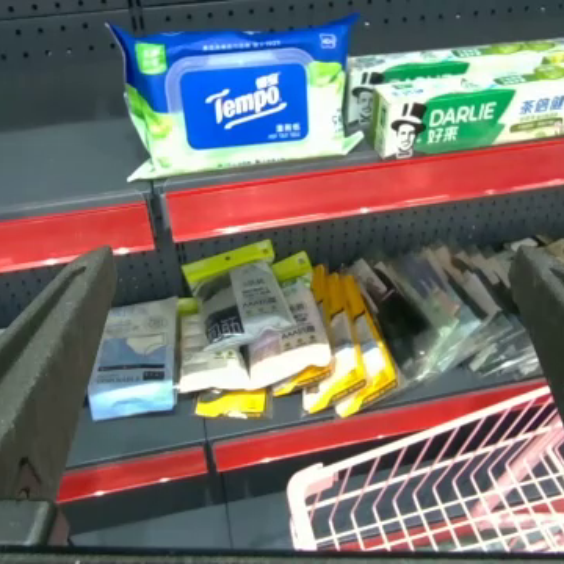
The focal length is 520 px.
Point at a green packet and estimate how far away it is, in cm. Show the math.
Position in the image: (445, 115)
Edge pixels: (497, 73), (506, 142)
Span in pixels = sqrt((506 - 497)^2 + (142 - 73)^2) = 70 px
Actual span ≈ 5.6 cm
Distance = focal length * actual span / span in pixels = 520 * 5.6 / 70 = 41.6 cm
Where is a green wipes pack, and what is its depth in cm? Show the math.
Position in the image: (235, 93)
Edge pixels: (126, 102), (344, 90)
Span in pixels = sqrt((344 - 126)^2 + (102 - 90)^2) = 218 px
Actual span ≈ 16.9 cm
Distance = focal length * actual span / span in pixels = 520 * 16.9 / 218 = 40.3 cm
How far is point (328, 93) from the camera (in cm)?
40.1
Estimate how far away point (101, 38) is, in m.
0.606
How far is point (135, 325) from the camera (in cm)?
80.6
